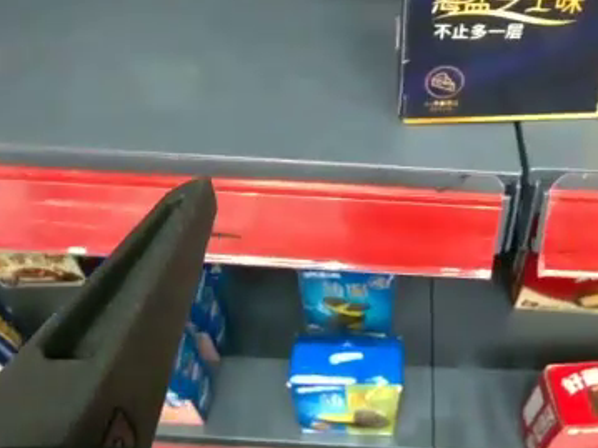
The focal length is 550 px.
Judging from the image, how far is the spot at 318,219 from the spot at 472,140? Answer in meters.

About 0.077 m

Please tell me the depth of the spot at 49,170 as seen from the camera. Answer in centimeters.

About 25.1 cm

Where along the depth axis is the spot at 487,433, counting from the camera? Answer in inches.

About 21.2 in

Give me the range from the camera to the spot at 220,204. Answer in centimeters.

About 24.0 cm

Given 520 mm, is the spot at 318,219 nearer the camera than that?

Yes

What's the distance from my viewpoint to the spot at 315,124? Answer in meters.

About 0.251 m

